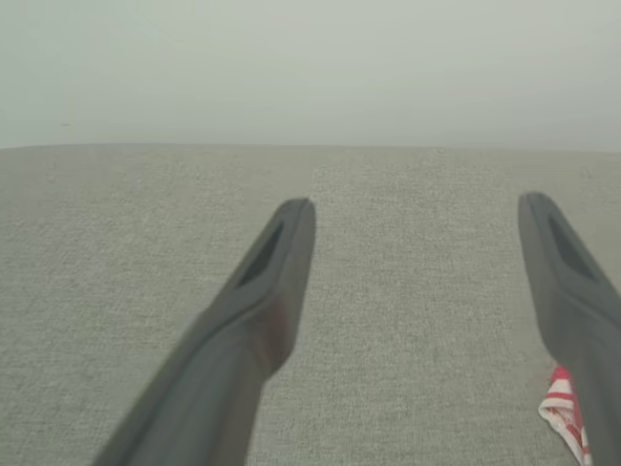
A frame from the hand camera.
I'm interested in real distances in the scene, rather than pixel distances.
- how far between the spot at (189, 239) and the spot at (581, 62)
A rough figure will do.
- 50 centimetres
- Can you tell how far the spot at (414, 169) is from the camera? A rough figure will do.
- 44 centimetres
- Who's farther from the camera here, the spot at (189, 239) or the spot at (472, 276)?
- the spot at (189, 239)
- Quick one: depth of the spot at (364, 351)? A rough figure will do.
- 28 centimetres
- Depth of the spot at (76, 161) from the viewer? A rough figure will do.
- 50 centimetres
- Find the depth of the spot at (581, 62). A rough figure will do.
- 57 centimetres
